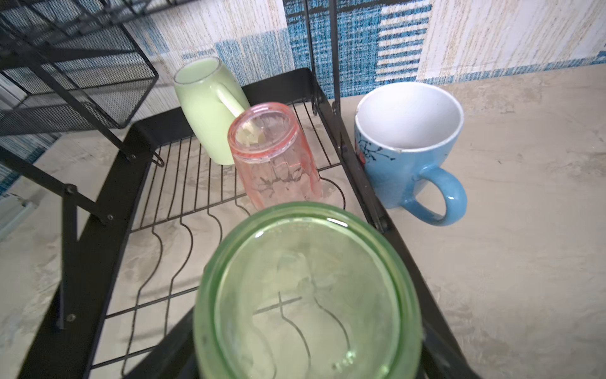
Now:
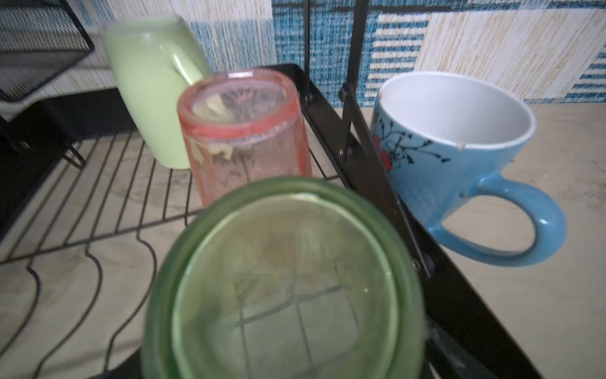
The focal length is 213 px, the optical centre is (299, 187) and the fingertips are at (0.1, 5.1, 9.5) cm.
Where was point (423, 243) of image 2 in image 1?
[382, 213]
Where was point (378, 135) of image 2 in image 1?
[356, 140]
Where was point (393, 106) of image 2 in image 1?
[363, 120]
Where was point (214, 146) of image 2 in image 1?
[250, 162]
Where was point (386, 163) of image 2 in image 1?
[362, 158]
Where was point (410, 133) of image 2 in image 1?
[369, 142]
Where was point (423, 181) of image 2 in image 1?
[384, 171]
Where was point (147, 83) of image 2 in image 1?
[204, 112]
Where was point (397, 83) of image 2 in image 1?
[370, 98]
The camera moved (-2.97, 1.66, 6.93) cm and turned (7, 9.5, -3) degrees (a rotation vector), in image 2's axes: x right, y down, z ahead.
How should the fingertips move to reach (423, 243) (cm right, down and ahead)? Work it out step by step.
Same point in image 1: (382, 213)
Lens distortion: small
Without the rotation = (382, 213) rotated by (-7, -9.5, 3) degrees = (343, 241)
Shift in x = 343 - 423 = -80 px
Pixels from centre = 343 - 299 = 44 px
Depth = (focal length · move right - pixels from centre · move ahead) / shift = (213 · (-2.97) - 44 · 6.93) / (-80) = (-632.61 - 304.92) / (-80) = -937.53 / (-80) = 11.7 cm
Right of the camera ≈ 6.8 cm
Down from the camera ≈ 2.9 cm
From the fingertips = (right, down, depth) - fingertips = (6.8, 2.9, 11.7) - (0.1, 5.1, 9.5) = (6.7, -2.2, 2.2) cm
Between the fingers? no
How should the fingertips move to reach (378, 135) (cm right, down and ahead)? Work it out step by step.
Same point in image 1: (356, 140)
Lens distortion: small
Without the rotation = (356, 140) rotated by (-7, -9.5, 3) degrees = (320, 170)
Shift in x = 320 - 378 = -58 px
Pixels from centre = 320 - 299 = 21 px
Depth = (focal length · move right - pixels from centre · move ahead) / shift = (213 · (-2.97) - 21 · 6.93) / (-58) = (-632.61 - 145.53) / (-58) = -778.14 / (-58) = 13.4 cm
Right of the camera ≈ 5.0 cm
Down from the camera ≈ -3.0 cm
From the fingertips = (right, down, depth) - fingertips = (5.0, -3.0, 13.4) - (0.1, 5.1, 9.5) = (4.9, -8.1, 3.9) cm
Between the fingers? no
